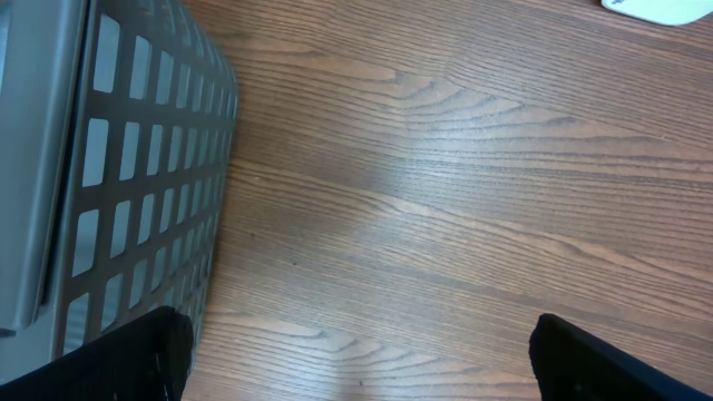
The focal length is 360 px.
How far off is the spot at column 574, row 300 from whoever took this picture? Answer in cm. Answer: 38.9 centimetres
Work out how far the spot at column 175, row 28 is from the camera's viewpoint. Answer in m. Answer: 0.184 metres
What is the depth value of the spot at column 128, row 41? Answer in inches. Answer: 5.5 inches
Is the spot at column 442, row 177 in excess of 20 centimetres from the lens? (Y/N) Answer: Y
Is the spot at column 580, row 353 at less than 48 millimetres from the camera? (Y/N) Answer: N
